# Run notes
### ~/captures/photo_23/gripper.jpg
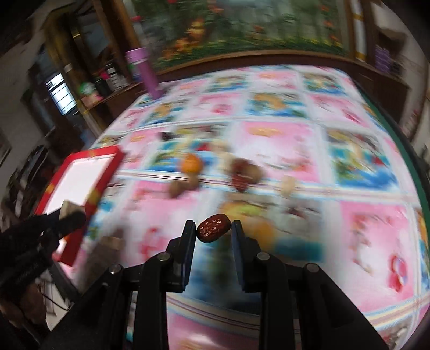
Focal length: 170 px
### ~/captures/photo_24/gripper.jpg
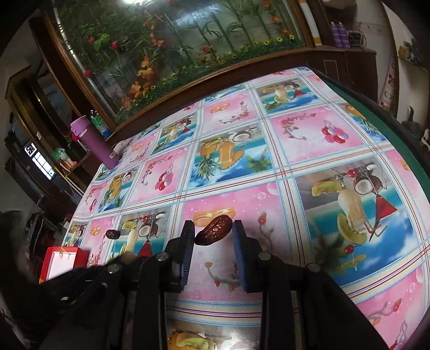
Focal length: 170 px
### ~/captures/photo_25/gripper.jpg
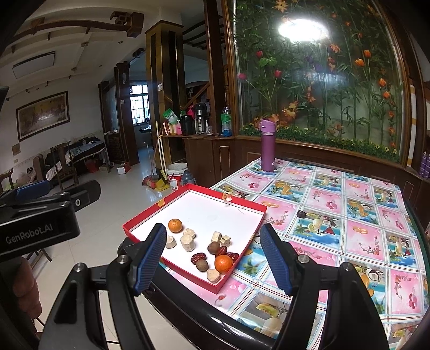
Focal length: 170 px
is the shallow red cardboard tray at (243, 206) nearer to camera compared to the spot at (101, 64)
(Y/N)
Y

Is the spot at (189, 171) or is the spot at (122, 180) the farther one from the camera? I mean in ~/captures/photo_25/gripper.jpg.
spot at (122, 180)

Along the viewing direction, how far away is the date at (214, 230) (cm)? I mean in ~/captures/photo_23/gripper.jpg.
11.7

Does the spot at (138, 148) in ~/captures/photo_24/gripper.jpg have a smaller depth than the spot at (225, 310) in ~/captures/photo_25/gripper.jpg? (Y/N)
N

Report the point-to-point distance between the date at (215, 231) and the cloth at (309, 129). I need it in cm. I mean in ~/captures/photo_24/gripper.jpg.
21.2

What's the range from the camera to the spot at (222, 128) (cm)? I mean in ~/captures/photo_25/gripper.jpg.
166.6

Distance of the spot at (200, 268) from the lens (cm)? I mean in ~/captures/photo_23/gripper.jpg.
14.5

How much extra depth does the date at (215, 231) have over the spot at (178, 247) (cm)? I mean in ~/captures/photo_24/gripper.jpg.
2.8

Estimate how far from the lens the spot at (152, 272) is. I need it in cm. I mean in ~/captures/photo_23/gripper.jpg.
6.5

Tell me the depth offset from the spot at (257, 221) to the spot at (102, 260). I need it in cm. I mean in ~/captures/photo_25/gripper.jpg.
67.6

